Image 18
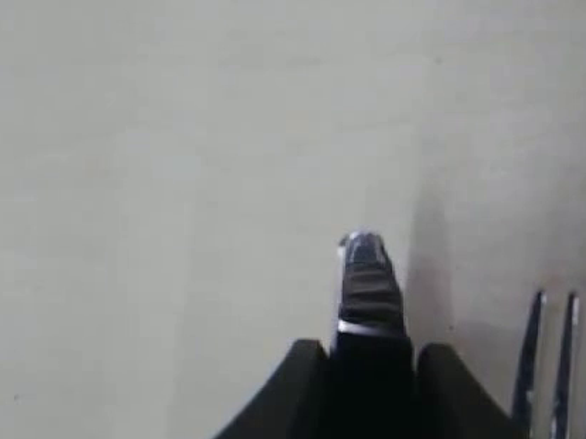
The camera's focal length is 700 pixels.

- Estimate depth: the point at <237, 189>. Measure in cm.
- About 16.1cm.
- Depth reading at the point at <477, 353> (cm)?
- About 13.9cm.
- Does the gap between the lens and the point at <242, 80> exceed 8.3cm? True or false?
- True.
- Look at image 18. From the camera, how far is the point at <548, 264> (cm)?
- About 13.4cm.
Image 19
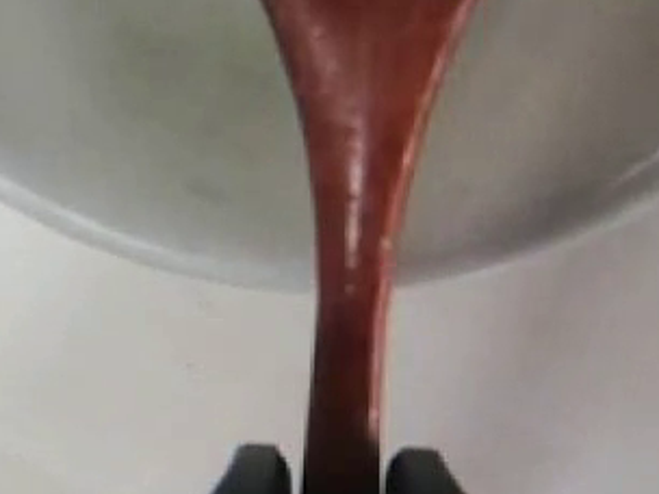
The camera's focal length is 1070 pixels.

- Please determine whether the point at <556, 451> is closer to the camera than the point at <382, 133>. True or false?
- False.
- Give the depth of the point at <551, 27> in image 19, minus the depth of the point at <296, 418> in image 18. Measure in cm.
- 5.4cm.
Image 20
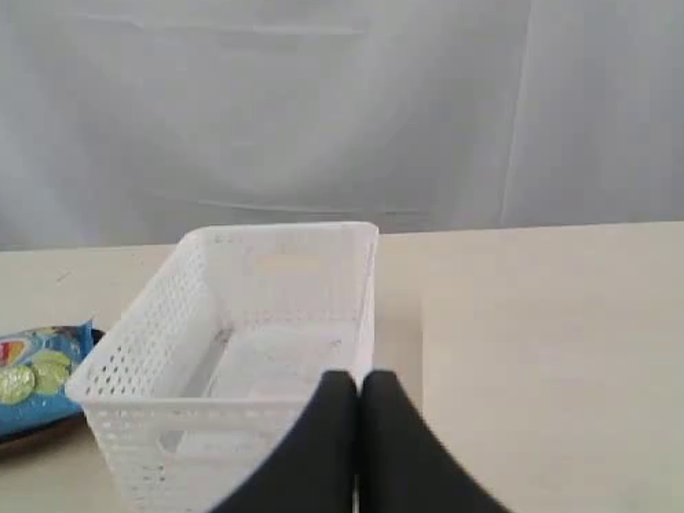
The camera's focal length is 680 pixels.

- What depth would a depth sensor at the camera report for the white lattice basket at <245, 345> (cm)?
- About 52.6cm.
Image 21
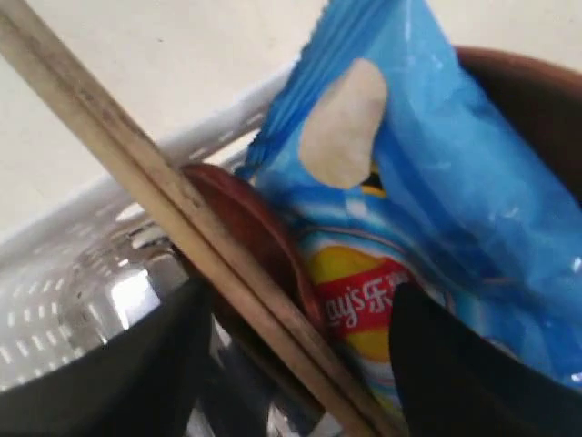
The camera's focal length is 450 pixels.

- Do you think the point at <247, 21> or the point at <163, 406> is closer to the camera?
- The point at <163, 406>.
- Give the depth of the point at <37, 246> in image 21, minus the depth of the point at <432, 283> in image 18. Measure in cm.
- 5.1cm.
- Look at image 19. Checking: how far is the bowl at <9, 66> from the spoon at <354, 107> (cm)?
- About 5.3cm.
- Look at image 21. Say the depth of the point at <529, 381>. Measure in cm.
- About 7.3cm.
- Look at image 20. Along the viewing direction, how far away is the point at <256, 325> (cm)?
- About 54.6cm.
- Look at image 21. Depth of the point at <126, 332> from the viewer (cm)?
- About 8.6cm.
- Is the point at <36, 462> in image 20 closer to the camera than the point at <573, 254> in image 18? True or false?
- False.
